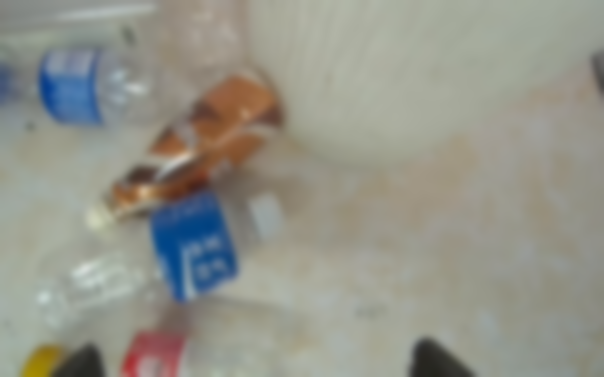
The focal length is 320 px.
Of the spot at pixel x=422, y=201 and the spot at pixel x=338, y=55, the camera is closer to the spot at pixel x=338, y=55.
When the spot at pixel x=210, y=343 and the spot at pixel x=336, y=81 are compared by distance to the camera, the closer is the spot at pixel x=336, y=81.
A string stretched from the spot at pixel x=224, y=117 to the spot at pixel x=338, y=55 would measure nine centimetres.
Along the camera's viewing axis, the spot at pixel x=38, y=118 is twenty-five centimetres out.
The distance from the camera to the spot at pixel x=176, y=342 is twenty centimetres.
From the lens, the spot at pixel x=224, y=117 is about twenty-three centimetres away.
